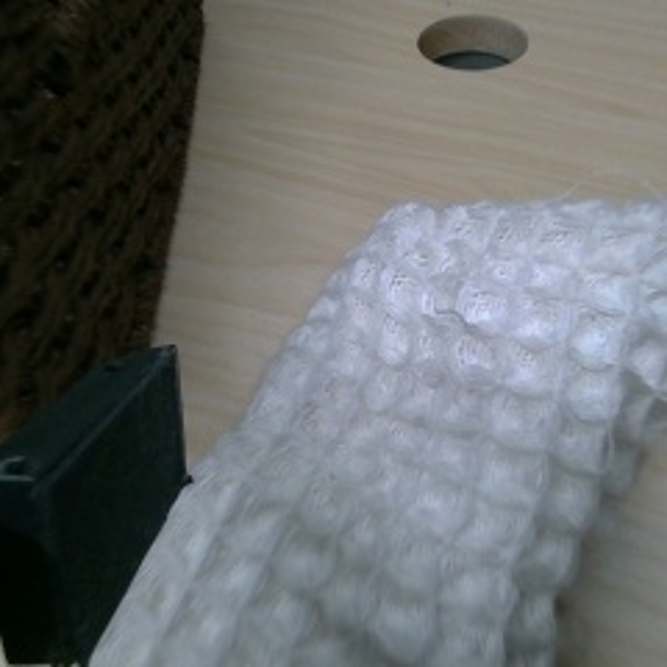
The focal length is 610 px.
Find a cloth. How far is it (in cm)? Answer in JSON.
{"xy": [476, 446], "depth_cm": 12.0}
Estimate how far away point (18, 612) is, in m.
0.054
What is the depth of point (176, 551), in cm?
11.5
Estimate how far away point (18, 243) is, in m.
0.129
